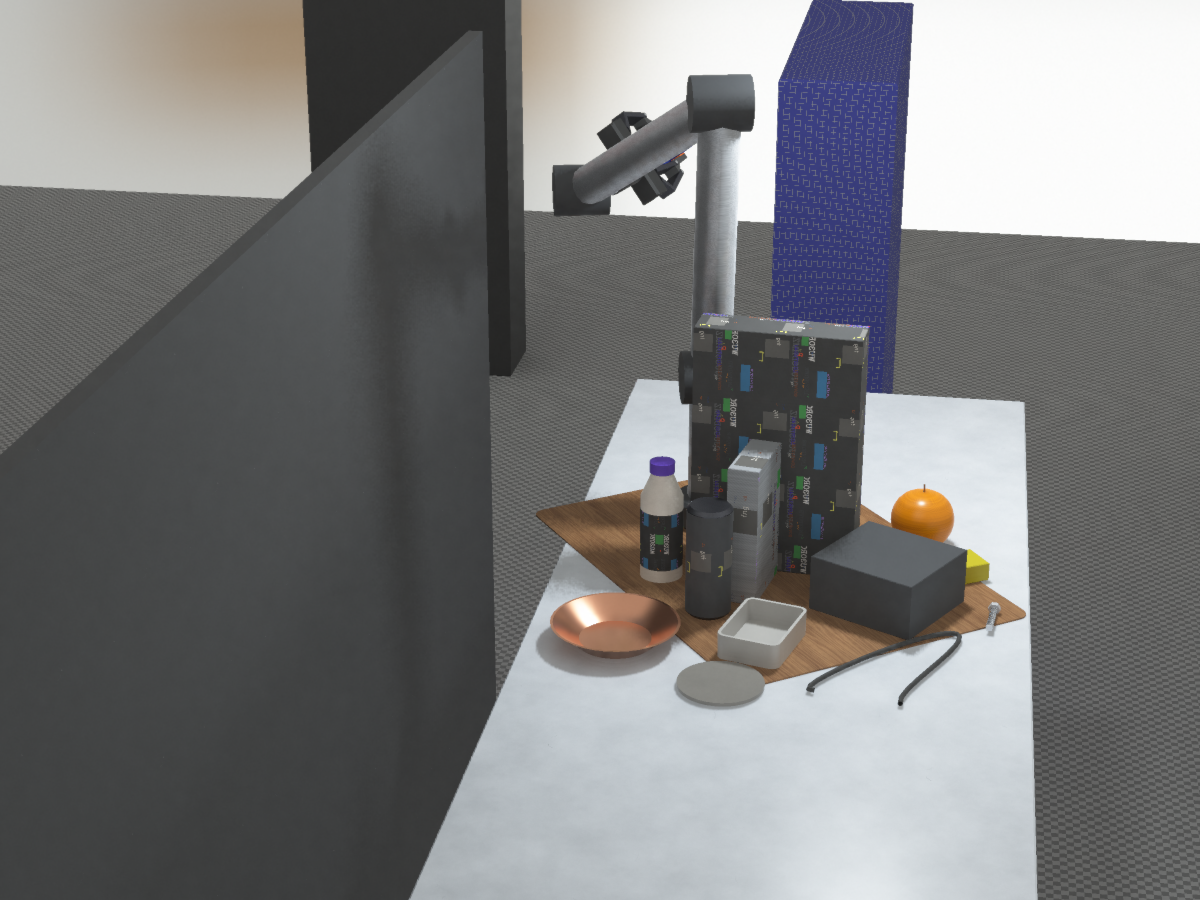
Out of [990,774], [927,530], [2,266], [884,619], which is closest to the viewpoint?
[990,774]

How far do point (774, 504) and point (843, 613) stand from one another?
6.12 inches

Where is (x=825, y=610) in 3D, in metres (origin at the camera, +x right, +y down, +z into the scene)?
(0.258, 0.184, 2.500)

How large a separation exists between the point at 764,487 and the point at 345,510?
484mm

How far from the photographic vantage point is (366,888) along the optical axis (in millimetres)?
2732

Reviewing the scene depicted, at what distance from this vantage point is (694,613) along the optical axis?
2.485 m

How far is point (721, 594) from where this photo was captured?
2.474m

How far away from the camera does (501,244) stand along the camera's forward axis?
5.596m

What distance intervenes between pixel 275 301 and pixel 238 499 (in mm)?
214

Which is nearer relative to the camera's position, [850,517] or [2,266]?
[850,517]

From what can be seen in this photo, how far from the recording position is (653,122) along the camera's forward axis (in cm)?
259.9

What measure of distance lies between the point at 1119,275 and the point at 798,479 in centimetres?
422.8

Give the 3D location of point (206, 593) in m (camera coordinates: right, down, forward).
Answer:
(-0.371, 0.135, 2.059)

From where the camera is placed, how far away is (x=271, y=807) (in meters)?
2.310

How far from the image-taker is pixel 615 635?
8.032ft

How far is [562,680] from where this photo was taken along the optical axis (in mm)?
2359

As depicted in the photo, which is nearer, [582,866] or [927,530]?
[582,866]
